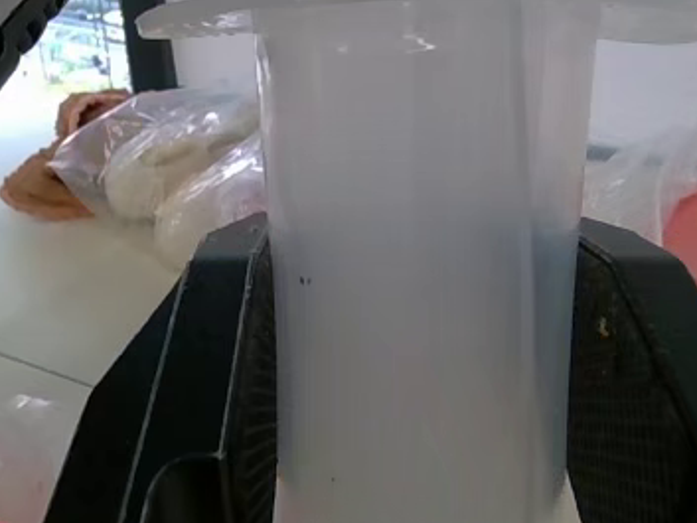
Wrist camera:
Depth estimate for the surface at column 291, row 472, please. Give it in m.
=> 0.091 m.
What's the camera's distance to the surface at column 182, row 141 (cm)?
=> Close to 49.7 cm.
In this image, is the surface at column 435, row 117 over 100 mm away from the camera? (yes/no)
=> No
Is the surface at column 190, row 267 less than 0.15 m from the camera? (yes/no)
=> Yes
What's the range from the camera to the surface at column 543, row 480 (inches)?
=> Approximately 3.5 in.
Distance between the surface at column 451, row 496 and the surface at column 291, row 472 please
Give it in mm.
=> Straight line: 18 mm.
